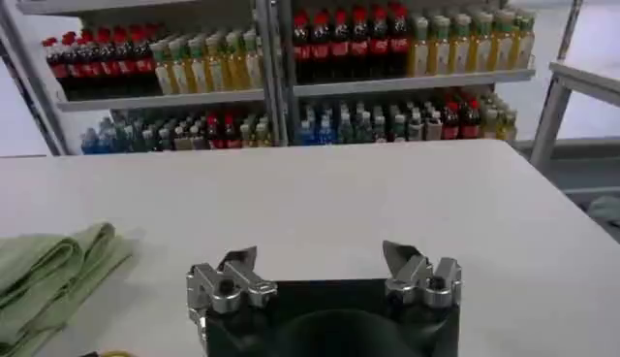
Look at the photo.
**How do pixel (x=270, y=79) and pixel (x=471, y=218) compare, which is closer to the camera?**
Pixel (x=471, y=218).

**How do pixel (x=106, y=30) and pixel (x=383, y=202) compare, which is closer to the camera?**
Pixel (x=383, y=202).

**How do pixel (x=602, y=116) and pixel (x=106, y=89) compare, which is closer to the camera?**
Pixel (x=106, y=89).

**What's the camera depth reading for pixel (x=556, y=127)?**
Roughly 106.3 centimetres.

